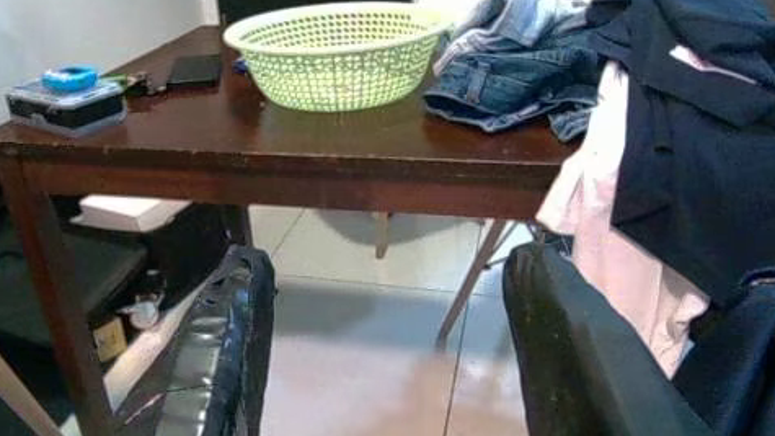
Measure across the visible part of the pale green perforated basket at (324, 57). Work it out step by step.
Actual size ≈ 22.2 cm
Edge pixels: (247, 63), (432, 51)
Size in pixels = √((432 - 247)² + (63 - 51)²) = 185 px
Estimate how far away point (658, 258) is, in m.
0.55
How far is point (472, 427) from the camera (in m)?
1.02
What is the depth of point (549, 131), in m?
0.66
